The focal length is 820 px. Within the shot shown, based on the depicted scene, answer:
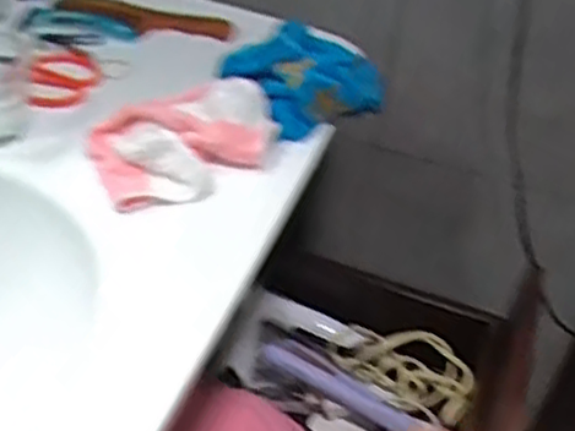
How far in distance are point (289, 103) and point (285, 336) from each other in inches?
13.61

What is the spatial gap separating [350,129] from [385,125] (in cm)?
6.5

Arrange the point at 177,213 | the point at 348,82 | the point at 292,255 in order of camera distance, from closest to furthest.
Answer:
the point at 177,213 < the point at 348,82 < the point at 292,255

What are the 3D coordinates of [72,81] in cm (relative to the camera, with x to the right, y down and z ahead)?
(-19.0, -11.9, 72.5)

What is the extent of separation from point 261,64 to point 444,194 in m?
0.350

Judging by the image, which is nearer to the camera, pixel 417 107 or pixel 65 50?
pixel 65 50

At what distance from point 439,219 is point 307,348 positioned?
0.747ft

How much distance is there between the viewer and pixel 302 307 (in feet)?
3.087

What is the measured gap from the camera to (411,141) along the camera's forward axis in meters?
0.916

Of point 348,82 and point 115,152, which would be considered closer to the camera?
point 115,152

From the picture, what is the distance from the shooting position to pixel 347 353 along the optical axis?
0.917 meters

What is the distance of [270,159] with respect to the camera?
65.8 centimetres

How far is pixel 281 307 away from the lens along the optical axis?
0.932 m

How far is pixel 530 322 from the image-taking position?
0.931 meters

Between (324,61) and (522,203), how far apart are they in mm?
313

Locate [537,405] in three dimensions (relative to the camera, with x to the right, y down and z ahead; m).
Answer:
(0.326, 0.249, 1.078)

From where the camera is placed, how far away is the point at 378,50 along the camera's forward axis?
2.954ft

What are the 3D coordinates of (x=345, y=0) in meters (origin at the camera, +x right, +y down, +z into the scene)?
(0.063, -0.236, 0.903)

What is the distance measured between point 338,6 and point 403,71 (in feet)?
0.374

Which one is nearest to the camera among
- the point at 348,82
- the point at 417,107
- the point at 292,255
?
the point at 348,82

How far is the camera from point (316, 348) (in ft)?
3.007

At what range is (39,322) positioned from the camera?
636 mm

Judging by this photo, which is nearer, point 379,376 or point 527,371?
point 379,376
